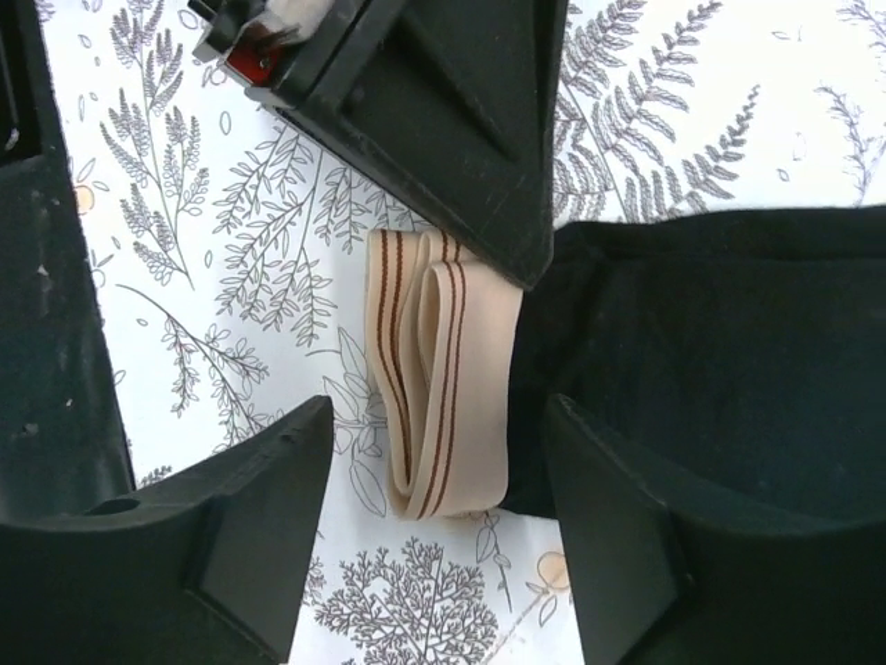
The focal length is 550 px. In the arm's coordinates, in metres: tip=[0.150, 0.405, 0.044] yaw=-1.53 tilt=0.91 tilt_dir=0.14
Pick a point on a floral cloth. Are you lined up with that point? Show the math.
Floral cloth: pixel (226, 225)
Spot straight below the gripper: (438, 408)
Offset right in the picture ≈ -0.078 m
Offset up in the picture ≈ 0.059 m
Picture right, in the arm's axes = (cos(yaw), sin(yaw)) = (cos(-1.53), sin(-1.53)) = (0.041, -0.999)
Picture up, in the arm's axes = (-sin(yaw), cos(yaw)) = (0.999, 0.041)
Move = offset right * picture right + offset up * picture up = -0.078 * (0.041, -0.999) + 0.059 * (0.999, 0.041) = (0.056, 0.080) m
Target = tip + move = (0.150, 0.405) + (0.056, 0.080) = (0.206, 0.485) m
Length of the move = sqrt(0.056^2 + 0.080^2) = 0.098 m
Lined up (within 0.02 m)? 0.098 >= 0.02, so no
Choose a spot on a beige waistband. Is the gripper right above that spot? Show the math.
Beige waistband: pixel (440, 311)
Spot straight below the gripper: (438, 408)
Offset right in the picture ≈ 0.003 m
Offset up in the picture ≈ 0.025 m
Picture right, in the arm's axes = (cos(yaw), sin(yaw)) = (cos(-1.53), sin(-1.53)) = (0.041, -0.999)
Picture up, in the arm's axes = (-sin(yaw), cos(yaw)) = (0.999, 0.041)
Move = offset right * picture right + offset up * picture up = 0.003 * (0.041, -0.999) + 0.025 * (0.999, 0.041) = (0.025, -0.002) m
Target = tip + move = (0.150, 0.405) + (0.025, -0.002) = (0.175, 0.403) m
Length of the move = sqrt(0.025^2 + (-0.002)^2) = 0.025 m
Lined up (within 0.02 m)? 0.025 >= 0.02, so no
